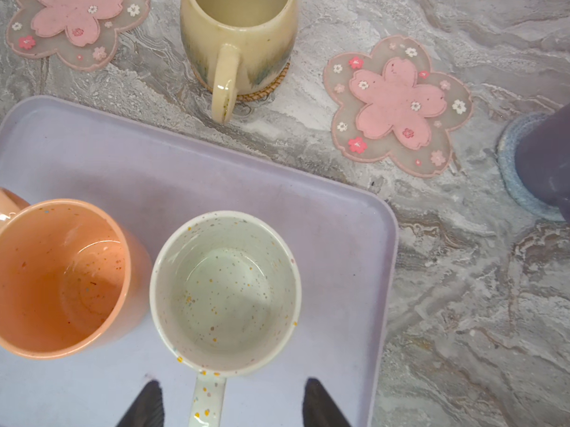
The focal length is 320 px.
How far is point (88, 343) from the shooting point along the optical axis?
6.20 inches

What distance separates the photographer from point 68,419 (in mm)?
220

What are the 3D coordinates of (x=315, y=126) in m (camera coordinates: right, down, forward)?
(0.027, -0.082, 0.335)

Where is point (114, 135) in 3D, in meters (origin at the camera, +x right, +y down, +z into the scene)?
(-0.168, -0.072, 0.287)

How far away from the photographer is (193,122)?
31.1cm

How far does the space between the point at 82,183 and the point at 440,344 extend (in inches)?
13.70

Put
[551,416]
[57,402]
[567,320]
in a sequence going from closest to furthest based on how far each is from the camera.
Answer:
[57,402] → [551,416] → [567,320]

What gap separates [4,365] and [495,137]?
500 millimetres

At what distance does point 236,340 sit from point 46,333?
140 millimetres

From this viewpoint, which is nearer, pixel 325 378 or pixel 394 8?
pixel 325 378

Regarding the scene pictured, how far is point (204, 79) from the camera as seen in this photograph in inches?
10.96

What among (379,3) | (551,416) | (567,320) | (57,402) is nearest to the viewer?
(57,402)

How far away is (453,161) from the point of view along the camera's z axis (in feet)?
1.154

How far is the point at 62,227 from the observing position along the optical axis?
20.1 cm

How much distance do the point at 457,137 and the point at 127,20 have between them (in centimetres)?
36.8

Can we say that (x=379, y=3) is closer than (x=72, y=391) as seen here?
No

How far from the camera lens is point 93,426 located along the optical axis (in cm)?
22.3

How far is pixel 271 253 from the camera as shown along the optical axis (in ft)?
0.712

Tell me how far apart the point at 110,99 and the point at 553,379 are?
0.468 meters

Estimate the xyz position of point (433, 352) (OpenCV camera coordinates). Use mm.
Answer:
(123, 111, 296)

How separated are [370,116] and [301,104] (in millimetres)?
71

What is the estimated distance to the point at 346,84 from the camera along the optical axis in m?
0.352
